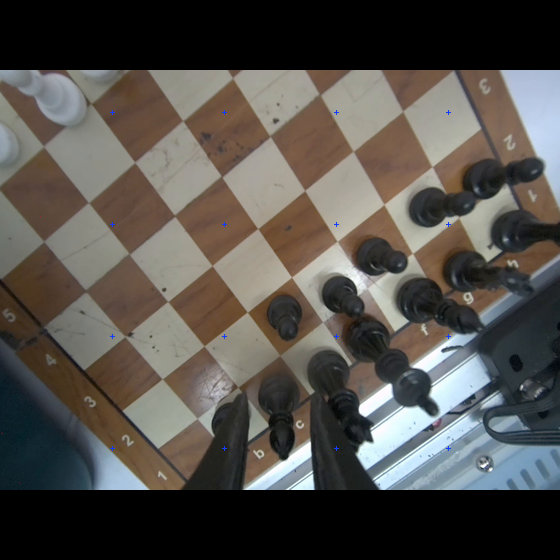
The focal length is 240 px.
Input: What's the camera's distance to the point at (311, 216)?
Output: 10.3 centimeters
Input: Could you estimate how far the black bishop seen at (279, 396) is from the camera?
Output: 10.4 centimeters
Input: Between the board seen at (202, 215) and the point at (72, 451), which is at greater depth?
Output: The point at (72, 451)
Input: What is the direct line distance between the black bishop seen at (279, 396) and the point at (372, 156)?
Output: 10.5 centimeters
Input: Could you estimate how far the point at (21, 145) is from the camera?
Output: 9.3 centimeters
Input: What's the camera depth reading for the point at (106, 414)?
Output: 11.6 centimeters
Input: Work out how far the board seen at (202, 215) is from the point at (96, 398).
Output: 9.6 centimeters
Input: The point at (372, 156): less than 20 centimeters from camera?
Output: Yep
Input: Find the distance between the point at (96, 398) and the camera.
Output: 11.4 centimeters
